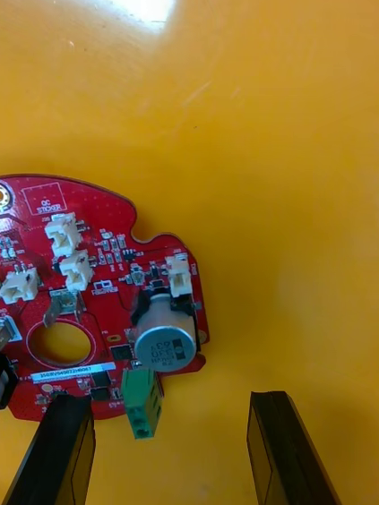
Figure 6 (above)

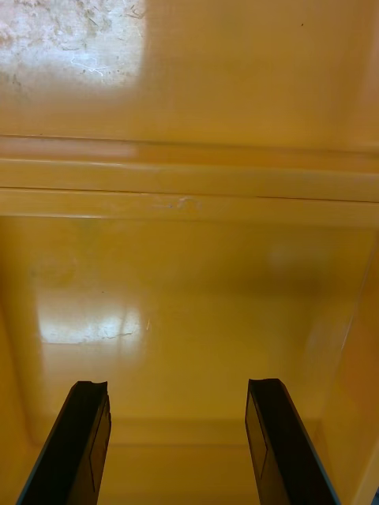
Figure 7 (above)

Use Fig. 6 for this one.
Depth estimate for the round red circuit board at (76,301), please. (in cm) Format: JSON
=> {"value_cm": 10.1}
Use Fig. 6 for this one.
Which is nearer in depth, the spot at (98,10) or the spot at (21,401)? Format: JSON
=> {"value": "spot at (98,10)"}
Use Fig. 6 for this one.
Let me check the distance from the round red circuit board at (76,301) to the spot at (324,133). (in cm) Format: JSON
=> {"value_cm": 8.5}
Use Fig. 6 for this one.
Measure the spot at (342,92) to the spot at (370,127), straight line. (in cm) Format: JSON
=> {"value_cm": 1.3}
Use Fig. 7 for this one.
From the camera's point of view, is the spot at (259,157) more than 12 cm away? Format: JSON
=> {"value": true}
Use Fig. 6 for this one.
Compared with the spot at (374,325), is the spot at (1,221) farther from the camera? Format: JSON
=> {"value": false}
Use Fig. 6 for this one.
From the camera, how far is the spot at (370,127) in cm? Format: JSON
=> {"value_cm": 9.8}
